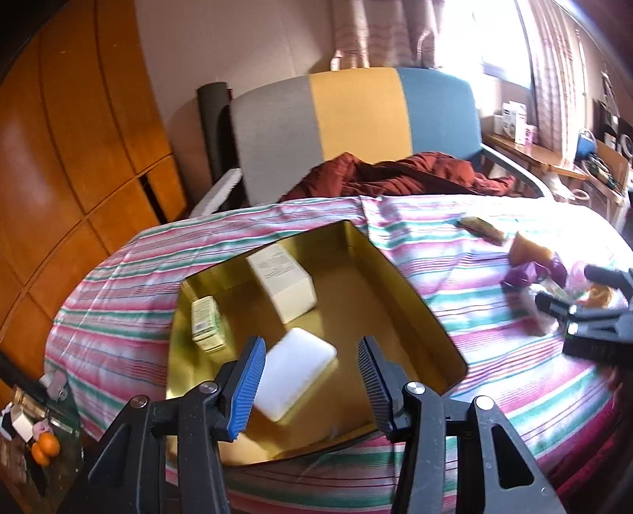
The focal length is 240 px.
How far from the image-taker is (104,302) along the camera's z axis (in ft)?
1.442

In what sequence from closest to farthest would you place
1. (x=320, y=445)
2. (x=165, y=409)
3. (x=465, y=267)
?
(x=165, y=409) < (x=320, y=445) < (x=465, y=267)

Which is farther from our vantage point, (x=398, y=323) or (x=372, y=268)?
(x=372, y=268)

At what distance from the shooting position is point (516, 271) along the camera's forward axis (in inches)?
9.90

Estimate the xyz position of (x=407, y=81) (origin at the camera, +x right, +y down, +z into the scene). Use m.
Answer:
(0.408, -0.826, 0.720)

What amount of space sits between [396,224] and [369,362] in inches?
14.62

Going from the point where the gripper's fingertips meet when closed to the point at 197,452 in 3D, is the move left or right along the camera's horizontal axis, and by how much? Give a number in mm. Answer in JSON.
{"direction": "left", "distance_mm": 29}

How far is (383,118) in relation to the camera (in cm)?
81.7

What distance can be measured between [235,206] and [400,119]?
85.7cm

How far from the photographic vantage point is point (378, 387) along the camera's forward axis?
80 millimetres

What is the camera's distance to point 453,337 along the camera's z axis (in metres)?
0.237

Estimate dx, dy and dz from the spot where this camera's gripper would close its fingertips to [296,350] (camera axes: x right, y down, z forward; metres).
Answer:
(-0.015, 0.043, 0.116)

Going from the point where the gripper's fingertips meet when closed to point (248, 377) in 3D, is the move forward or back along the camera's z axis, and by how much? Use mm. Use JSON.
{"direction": "back", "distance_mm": 43}

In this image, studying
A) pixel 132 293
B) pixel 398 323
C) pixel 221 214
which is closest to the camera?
pixel 398 323

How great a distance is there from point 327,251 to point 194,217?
526 millimetres

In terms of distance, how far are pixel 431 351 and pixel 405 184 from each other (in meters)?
0.487

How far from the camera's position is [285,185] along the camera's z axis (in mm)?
1027

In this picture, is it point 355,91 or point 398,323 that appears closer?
point 398,323

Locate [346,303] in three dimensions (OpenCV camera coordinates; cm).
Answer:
(4.6, 3.5, 31.1)

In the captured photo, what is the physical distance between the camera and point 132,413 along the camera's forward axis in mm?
54

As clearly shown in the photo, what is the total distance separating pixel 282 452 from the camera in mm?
189

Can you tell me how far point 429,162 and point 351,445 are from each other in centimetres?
69.0

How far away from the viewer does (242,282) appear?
0.376m

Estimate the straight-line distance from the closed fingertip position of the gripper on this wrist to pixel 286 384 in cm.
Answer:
11.5

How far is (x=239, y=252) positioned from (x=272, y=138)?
720mm

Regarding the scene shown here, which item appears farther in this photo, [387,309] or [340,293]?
[340,293]

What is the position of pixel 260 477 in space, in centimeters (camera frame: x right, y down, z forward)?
(-4.8, 19.1, 16.9)
